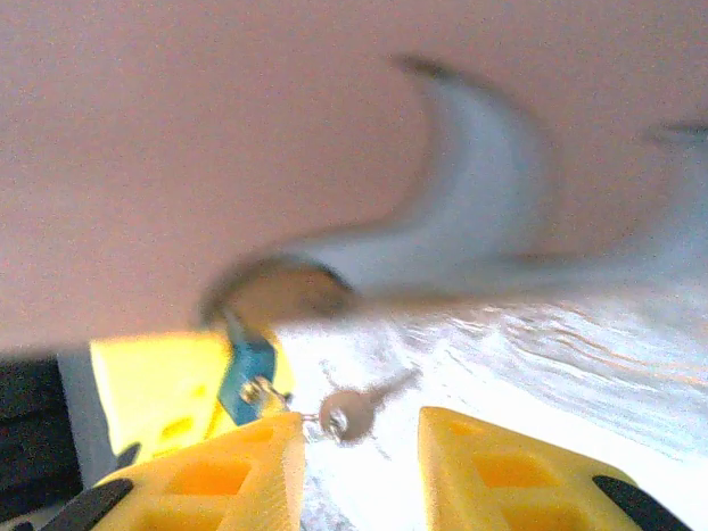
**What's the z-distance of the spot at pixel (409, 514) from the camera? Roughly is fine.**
Approximately 26 centimeters.

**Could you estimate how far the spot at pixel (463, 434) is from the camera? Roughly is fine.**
It's 8 centimeters away.

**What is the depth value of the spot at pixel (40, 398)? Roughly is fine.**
15 centimeters, roughly.

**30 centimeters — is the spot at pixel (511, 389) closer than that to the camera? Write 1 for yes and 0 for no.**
1

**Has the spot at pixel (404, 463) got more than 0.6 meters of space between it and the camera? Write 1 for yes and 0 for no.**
0

